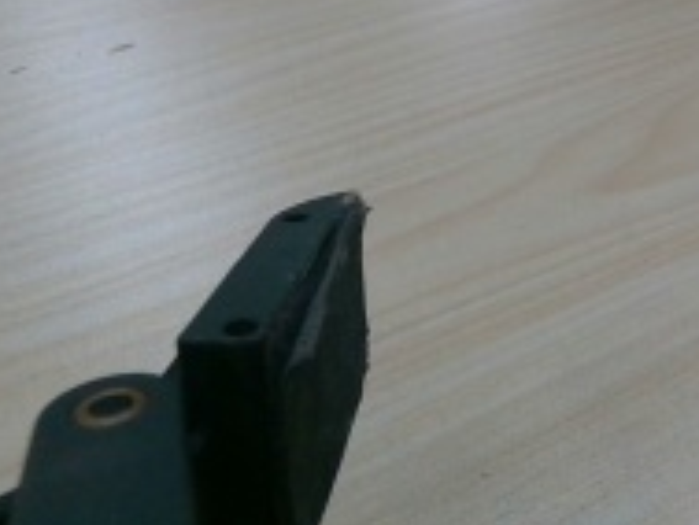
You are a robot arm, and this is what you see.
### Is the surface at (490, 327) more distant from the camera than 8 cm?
yes

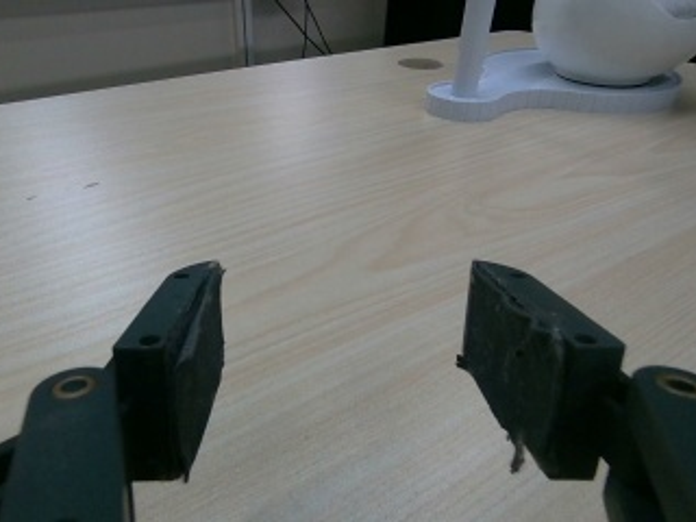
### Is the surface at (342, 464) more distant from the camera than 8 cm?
yes

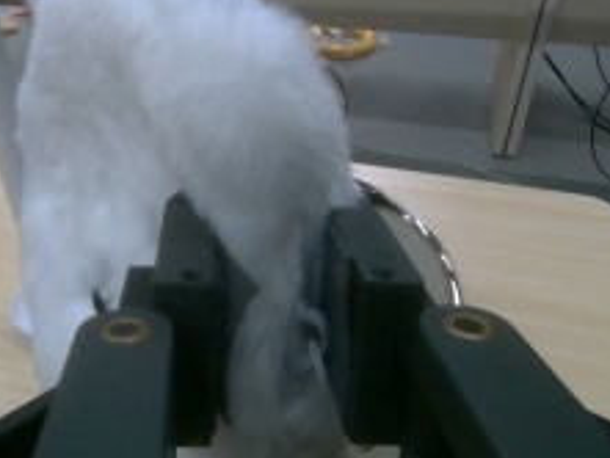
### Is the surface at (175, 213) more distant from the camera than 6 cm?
yes

